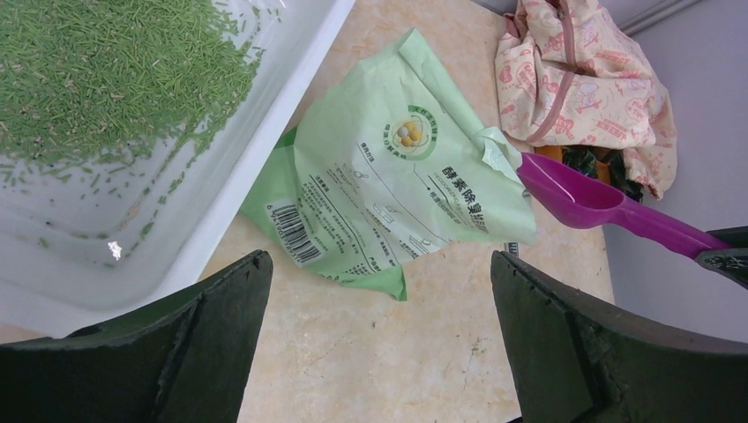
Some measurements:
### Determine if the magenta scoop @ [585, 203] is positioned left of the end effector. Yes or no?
No

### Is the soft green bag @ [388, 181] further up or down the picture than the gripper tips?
Up

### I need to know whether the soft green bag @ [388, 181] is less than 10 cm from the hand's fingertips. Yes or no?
No

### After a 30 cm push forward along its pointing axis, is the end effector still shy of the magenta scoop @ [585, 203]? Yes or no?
No

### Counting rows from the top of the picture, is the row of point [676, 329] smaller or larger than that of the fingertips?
Larger

